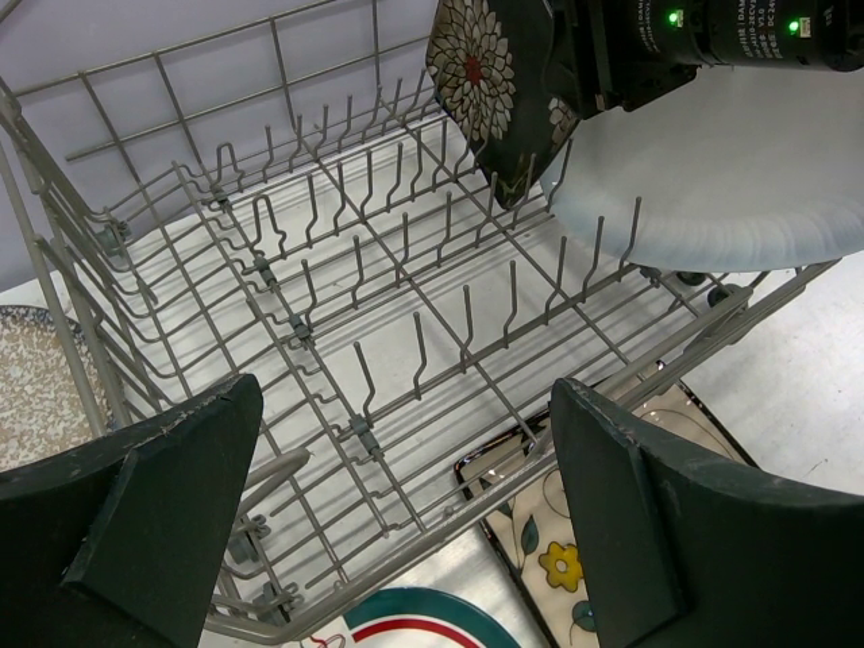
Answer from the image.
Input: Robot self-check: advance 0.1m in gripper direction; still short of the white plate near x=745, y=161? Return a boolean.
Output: true
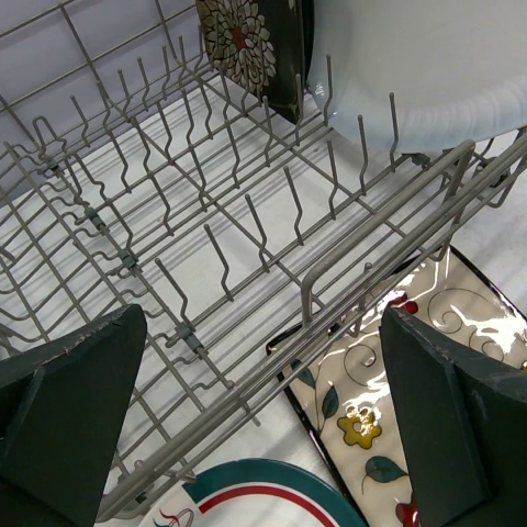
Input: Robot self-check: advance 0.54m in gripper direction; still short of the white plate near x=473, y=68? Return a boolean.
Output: false
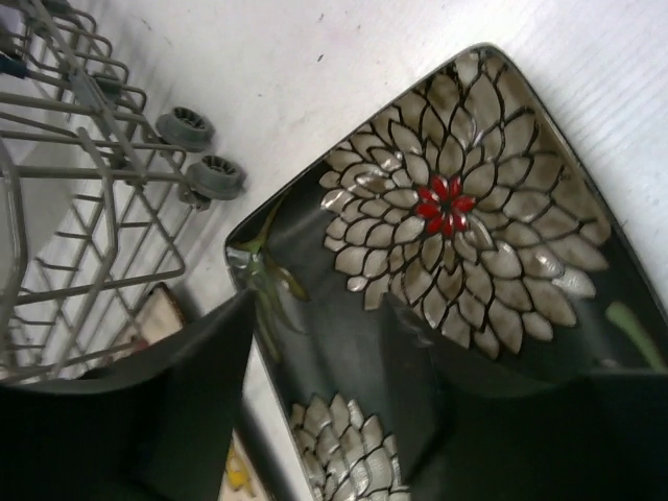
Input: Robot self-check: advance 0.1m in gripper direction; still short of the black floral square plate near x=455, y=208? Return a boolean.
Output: false
